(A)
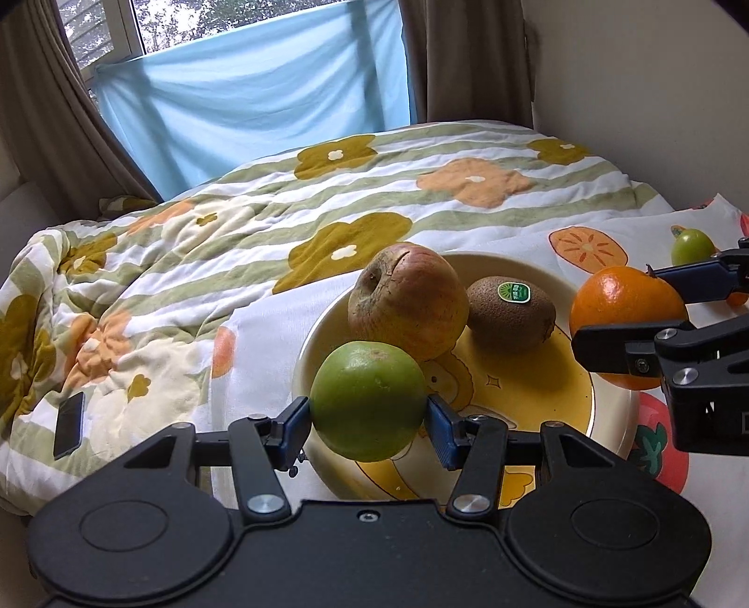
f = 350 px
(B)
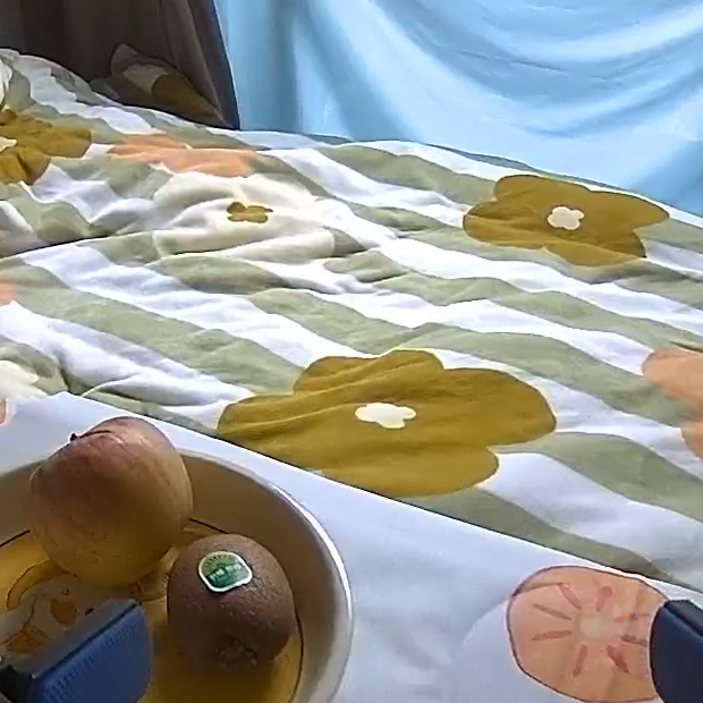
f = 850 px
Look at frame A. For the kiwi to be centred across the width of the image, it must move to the left.
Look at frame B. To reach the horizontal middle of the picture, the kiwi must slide right.
